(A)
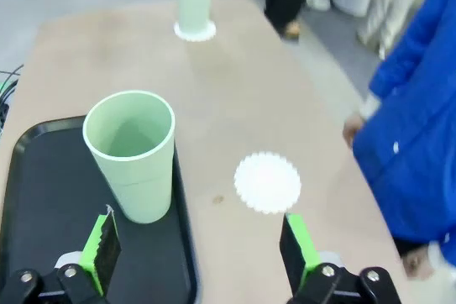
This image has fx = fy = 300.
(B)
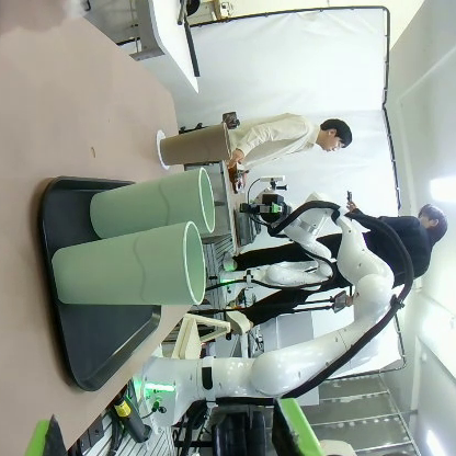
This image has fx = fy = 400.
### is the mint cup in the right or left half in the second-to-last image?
left

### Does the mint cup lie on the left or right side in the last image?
left

